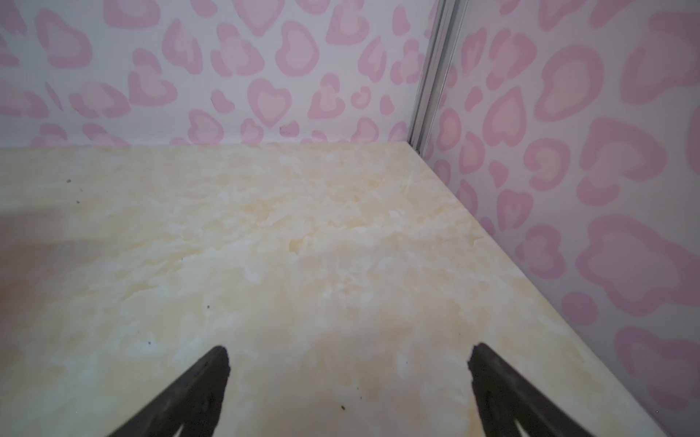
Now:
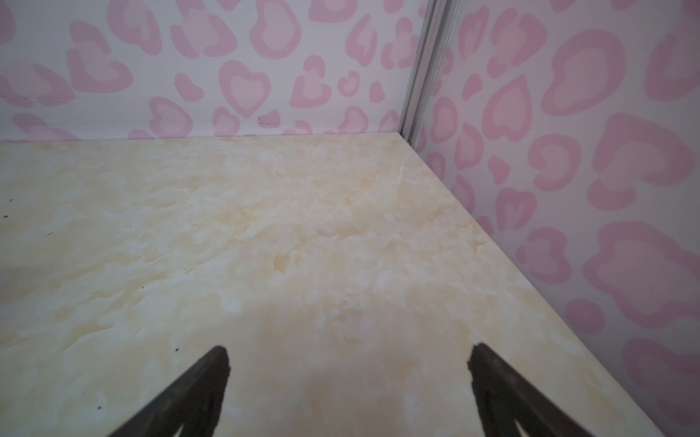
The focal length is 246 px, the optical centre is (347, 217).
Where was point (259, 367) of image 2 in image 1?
[274, 324]
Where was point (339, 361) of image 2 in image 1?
[341, 324]
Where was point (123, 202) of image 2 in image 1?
[167, 194]
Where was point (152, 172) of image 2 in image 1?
[190, 171]
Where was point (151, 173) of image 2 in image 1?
[189, 172]
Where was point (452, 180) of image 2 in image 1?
[457, 184]
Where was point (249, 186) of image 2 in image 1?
[270, 184]
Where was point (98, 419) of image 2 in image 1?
[149, 351]
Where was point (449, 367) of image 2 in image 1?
[439, 336]
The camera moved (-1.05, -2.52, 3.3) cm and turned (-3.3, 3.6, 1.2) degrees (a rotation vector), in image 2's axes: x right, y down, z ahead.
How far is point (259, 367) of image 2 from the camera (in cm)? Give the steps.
In image 1: (274, 324)
Lens distortion: small, but non-square pixels can throw off triangulation
Depth ≈ 17.0 cm
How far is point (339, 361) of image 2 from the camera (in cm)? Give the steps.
In image 1: (341, 324)
Lens distortion: small, but non-square pixels can throw off triangulation
Depth ≈ 17.9 cm
